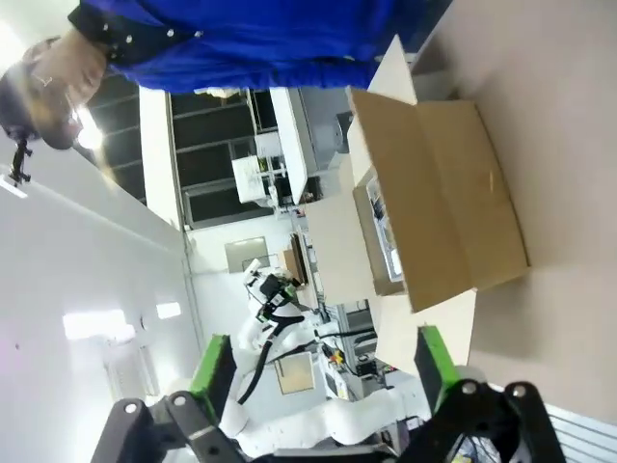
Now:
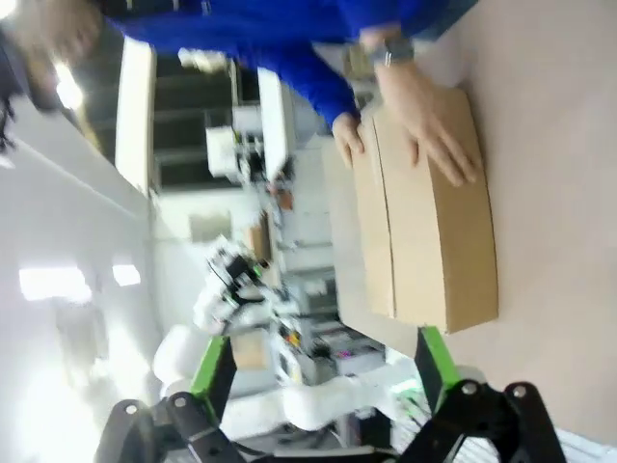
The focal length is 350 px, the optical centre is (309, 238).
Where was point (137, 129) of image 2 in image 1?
[164, 168]
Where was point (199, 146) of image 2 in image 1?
[227, 177]
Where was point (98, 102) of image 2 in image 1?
[120, 144]
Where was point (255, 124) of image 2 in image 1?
[278, 150]
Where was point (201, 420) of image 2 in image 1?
on the gripper
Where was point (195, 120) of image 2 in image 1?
[219, 152]
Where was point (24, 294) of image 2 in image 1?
[68, 337]
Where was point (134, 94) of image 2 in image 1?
[156, 133]
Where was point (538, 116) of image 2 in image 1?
[524, 113]
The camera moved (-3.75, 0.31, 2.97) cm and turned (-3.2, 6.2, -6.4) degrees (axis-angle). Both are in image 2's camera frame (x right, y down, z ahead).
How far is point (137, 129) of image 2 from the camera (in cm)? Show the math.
Same point in image 1: (164, 168)
Lens distortion: too large to triangulate
Depth by eye ≈ 448.0 cm
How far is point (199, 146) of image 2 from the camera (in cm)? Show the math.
Same point in image 1: (227, 177)
Lens distortion: too large to triangulate
Depth by eye ≈ 502.1 cm
